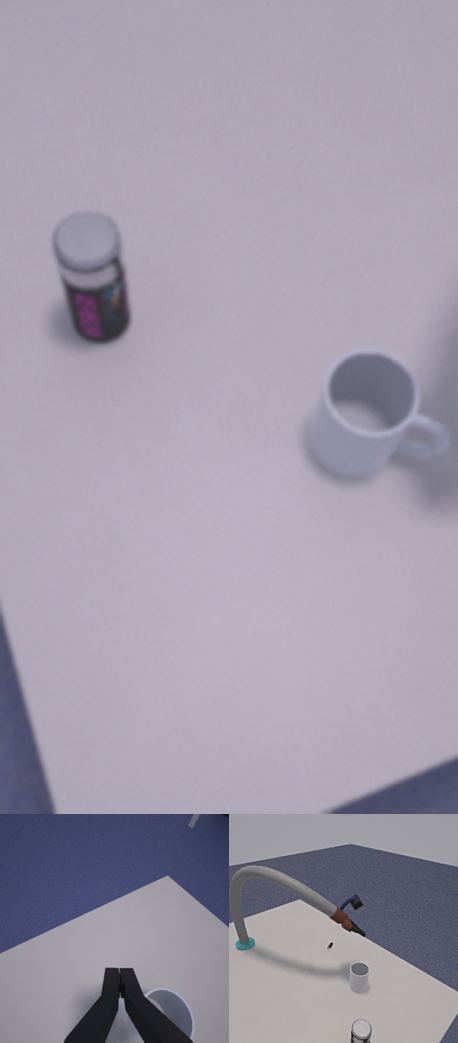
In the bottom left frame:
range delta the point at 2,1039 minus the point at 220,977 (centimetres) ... -9.4
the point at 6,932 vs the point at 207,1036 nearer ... point at 207,1036
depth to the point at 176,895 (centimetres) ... 45.2
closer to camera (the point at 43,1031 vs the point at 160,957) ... point at 43,1031
